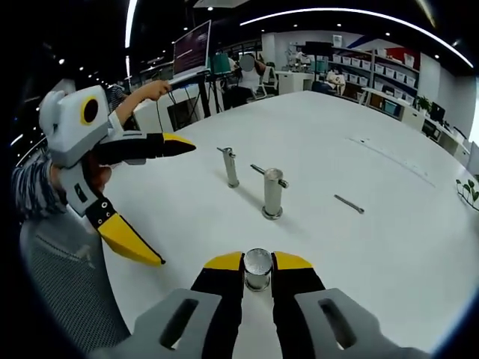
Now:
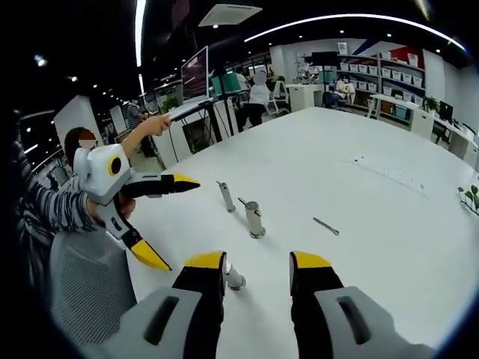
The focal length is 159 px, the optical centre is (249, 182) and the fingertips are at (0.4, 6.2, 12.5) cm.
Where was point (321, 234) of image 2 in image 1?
[344, 213]
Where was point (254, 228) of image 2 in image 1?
[270, 206]
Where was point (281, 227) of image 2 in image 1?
[300, 206]
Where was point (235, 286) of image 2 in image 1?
[257, 286]
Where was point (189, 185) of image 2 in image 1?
[182, 148]
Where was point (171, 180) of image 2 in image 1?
[159, 139]
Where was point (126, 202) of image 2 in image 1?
[99, 170]
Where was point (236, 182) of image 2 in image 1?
[240, 151]
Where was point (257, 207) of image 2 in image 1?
[280, 176]
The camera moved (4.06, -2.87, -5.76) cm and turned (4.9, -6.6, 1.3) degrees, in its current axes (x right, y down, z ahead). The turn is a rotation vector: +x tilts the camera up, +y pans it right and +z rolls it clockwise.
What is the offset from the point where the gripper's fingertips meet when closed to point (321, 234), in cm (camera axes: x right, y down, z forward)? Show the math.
In image 1: (344, 213)
Lens distortion: too large to triangulate
Estimated depth ≈ 22.7 cm
Right of the camera ≈ 11.7 cm
Down from the camera ≈ 8.3 cm
From the fingertips = (right, down, depth) − fingertips = (11.7, 8.3, 22.7) − (0.4, 6.2, 12.5) = (11.3, 2.1, 10.2) cm
If I closed now, would that point be between the fingertips? no
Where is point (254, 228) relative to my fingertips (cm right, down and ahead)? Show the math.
In image 1: (270, 206)
Lens distortion: small
Corrected for the turn = (270, 206) rotated by (-4.9, 6.6, -1.3) degrees = (290, 220)
Parallax in x = 290 − 254 = 36 px
Pixels from centre = 290 − 249 = 41 px
Depth = (focal length × move right − pixels from centre × move ahead) ÷ parallax = (159 × 4.06 − 41 × (-5.76)) ÷ 36 = (645.54 − (-236.16)) ÷ 36 = 881.7 ÷ 36 = 24.5 cm
Right of the camera ≈ 0.9 cm
Down from the camera ≈ 7.2 cm
From the fingertips = (right, down, depth) − fingertips = (0.9, 7.2, 24.5) − (0.4, 6.2, 12.5) = (0.5, 1.0, 12.0) cm
If I closed now, would that point be between the fingertips? no
